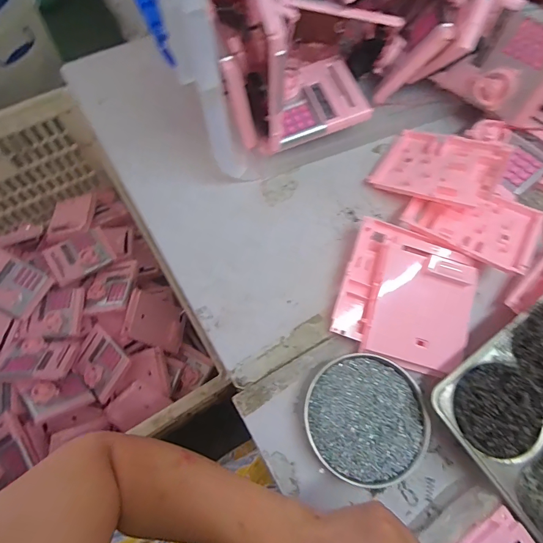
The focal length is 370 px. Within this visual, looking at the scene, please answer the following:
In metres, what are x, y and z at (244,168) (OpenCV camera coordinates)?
(-0.037, -0.142, 0.512)

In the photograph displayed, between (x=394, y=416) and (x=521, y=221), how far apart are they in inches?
12.27

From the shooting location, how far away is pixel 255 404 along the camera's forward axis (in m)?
0.434

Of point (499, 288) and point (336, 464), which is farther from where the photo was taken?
point (499, 288)

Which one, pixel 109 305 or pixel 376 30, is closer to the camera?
pixel 376 30

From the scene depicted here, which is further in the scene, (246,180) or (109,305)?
(109,305)

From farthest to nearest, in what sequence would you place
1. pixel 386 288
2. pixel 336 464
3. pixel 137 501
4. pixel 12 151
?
pixel 12 151
pixel 386 288
pixel 336 464
pixel 137 501

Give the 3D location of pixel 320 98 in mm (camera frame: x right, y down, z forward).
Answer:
(71, -254, 545)

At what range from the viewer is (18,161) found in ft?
3.255

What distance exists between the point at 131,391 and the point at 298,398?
0.556 meters

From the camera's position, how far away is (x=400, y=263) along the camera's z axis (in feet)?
1.509

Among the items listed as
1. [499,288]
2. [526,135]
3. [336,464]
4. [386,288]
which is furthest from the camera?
[526,135]

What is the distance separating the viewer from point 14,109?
36.47 inches

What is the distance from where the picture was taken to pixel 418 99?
0.566 m

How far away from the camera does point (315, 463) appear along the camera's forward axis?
1.363 feet

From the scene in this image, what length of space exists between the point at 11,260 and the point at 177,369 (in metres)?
0.510

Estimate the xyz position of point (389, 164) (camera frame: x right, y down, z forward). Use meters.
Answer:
(0.178, -0.161, 0.561)

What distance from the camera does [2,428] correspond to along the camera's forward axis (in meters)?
0.862

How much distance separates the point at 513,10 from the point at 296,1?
281mm

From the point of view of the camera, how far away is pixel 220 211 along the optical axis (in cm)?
51.3

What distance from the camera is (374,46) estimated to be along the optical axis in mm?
533

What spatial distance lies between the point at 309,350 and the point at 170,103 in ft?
1.320

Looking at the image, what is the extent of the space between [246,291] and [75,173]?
920 millimetres
